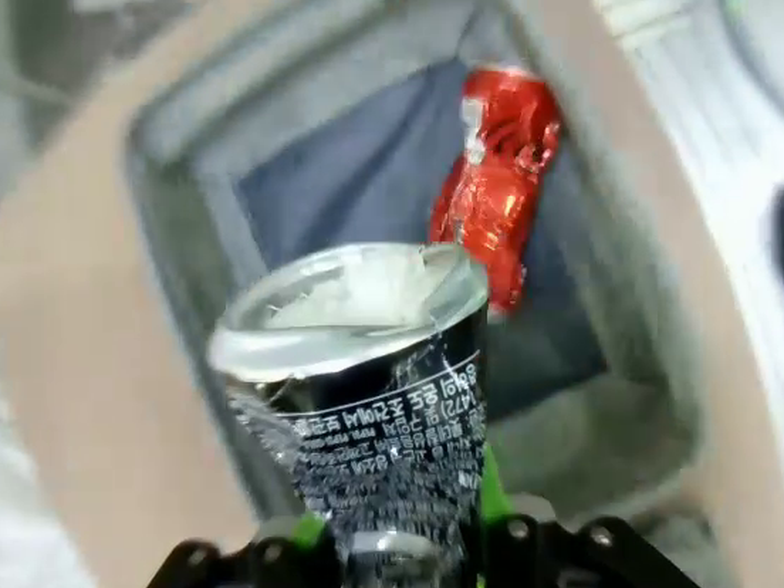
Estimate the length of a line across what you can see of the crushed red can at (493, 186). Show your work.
Actual size ≈ 4.6 cm
Edge pixels: (448, 175), (537, 197)
Size in pixels = sqrt((537 - 448)^2 + (197 - 175)^2) = 92 px
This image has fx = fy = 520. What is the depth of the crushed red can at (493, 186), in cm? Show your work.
Distance from the camera = focal length * actual size / size in pixels = 520 * 4.6 / 92 = 26.0 cm
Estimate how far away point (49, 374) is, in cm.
40.4
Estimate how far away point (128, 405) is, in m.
0.377
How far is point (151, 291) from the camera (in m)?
0.357
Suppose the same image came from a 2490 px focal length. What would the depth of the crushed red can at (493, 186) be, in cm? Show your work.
Distance from the camera = focal length * actual size / size in pixels = 2490 * 4.6 / 92 = 124.5 cm
